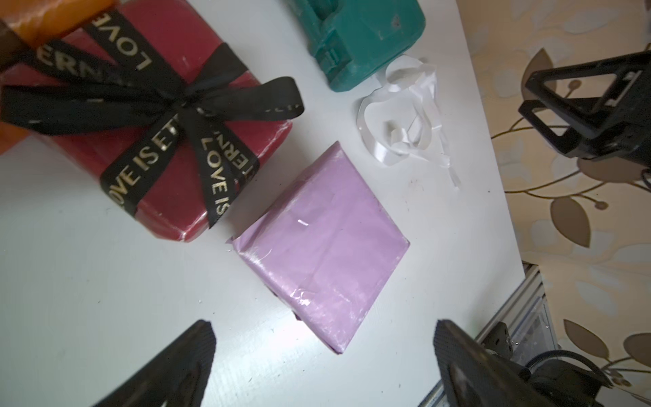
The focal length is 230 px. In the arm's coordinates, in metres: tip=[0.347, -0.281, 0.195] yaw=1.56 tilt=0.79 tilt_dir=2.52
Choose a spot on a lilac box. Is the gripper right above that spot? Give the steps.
Lilac box: pixel (324, 248)
Where the gripper would land: (243, 276)
Gap right in the picture ~ 0.055 m
Gap up in the picture ~ 0.029 m
Picture right, in the arm's axes = (cos(yaw), sin(yaw)) = (cos(1.56), sin(1.56)) = (0.011, 1.000)
Picture up, in the arm's axes = (-sin(yaw), cos(yaw)) = (-1.000, 0.011)
Move = gap right * picture right + gap up * picture up = 0.055 * (0.011, 1.000) + 0.029 * (-1.000, 0.011) = (-0.028, 0.055) m
New position = tip + move = (0.347, -0.281) + (-0.028, 0.055) = (0.319, -0.226) m
Length of the move = sqrt((-0.028)**2 + 0.055**2) = 0.062 m
Lined up (within 0.02 m)? 0.062 >= 0.02, so no
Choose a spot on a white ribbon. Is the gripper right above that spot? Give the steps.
White ribbon: pixel (390, 146)
Where the gripper would land: (243, 276)
Gap right in the picture ~ 0.212 m
Gap up in the picture ~ 0.172 m
Picture right, in the arm's axes = (cos(yaw), sin(yaw)) = (cos(1.56), sin(1.56)) = (0.011, 1.000)
Picture up, in the arm's axes = (-sin(yaw), cos(yaw)) = (-1.000, 0.011)
Move = gap right * picture right + gap up * picture up = 0.212 * (0.011, 1.000) + 0.172 * (-1.000, 0.011) = (-0.170, 0.214) m
New position = tip + move = (0.347, -0.281) + (-0.170, 0.214) = (0.177, -0.067) m
Length of the move = sqrt((-0.170)**2 + 0.214**2) = 0.273 m
Lined up (within 0.02 m)? 0.273 >= 0.02, so no
